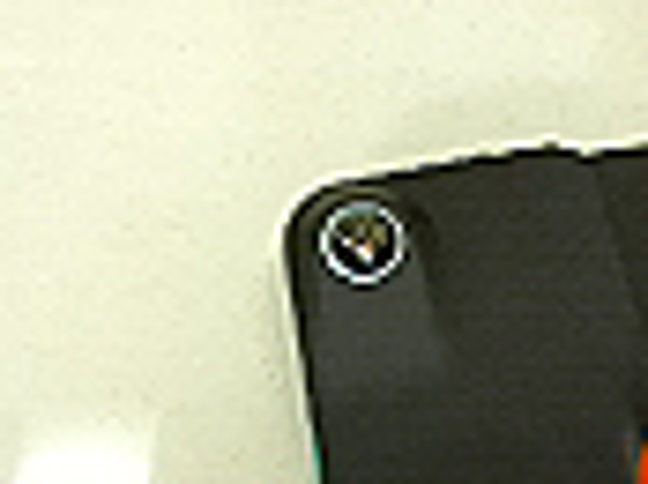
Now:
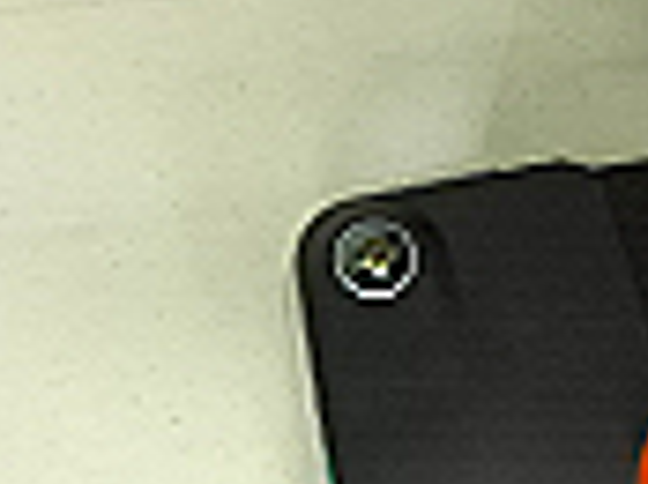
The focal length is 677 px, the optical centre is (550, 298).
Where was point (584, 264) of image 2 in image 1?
[574, 249]
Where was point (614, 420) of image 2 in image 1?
[603, 407]
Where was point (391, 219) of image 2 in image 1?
[376, 204]
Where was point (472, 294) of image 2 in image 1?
[460, 279]
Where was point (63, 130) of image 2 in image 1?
[43, 114]
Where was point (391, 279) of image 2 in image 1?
[375, 264]
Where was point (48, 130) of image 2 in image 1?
[27, 114]
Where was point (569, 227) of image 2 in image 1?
[559, 212]
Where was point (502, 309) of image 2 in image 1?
[491, 294]
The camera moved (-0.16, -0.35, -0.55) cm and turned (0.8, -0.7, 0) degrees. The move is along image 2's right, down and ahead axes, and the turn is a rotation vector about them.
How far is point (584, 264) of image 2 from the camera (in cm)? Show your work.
Same point in image 1: (574, 249)
Lens distortion: small
Without the rotation = (574, 249) rotated by (-0.8, 0.7, 0) degrees = (582, 258)
Shift in y = 258 - 264 = -6 px, too small to triangulate
Estimated depth ≈ 47.0 cm
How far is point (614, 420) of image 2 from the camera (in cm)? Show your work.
Same point in image 1: (603, 407)
Lens distortion: small
Without the rotation = (603, 407) rotated by (-0.8, 0.7, 0) degrees = (611, 417)
Shift in x = 611 - 614 = -3 px, too small to triangulate
Estimated depth ≈ 44.0 cm
